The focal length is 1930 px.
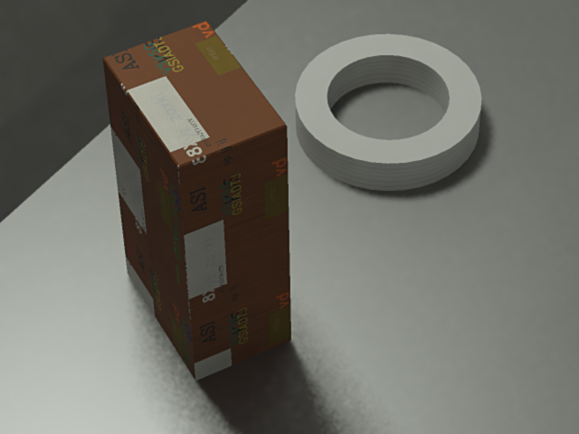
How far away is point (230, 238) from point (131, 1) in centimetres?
55.9

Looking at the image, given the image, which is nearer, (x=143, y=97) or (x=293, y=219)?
(x=143, y=97)

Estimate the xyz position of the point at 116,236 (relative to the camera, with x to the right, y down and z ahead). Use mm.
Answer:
(-103, 12, 1151)

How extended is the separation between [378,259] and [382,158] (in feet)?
0.210

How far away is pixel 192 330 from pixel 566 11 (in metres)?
0.391

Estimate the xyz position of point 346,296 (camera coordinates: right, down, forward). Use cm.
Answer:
(3.3, 4.6, 111.7)

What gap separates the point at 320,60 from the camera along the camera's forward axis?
3.995 feet

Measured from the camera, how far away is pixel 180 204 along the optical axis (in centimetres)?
97.1

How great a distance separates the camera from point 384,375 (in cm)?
107.7

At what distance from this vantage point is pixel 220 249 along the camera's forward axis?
100.8cm

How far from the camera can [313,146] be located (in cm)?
117.8

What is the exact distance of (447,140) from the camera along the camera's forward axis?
1.168 m

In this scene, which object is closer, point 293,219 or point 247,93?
point 247,93

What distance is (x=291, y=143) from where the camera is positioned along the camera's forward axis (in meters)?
1.202

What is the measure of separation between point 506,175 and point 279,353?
0.639 ft

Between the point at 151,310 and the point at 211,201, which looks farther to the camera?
the point at 151,310

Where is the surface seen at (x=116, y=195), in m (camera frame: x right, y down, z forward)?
(-0.105, -0.013, 1.173)

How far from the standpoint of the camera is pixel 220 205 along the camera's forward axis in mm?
984

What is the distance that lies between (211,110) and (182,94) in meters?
0.019

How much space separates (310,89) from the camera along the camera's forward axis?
1.200 metres

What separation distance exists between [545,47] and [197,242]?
1.186 ft
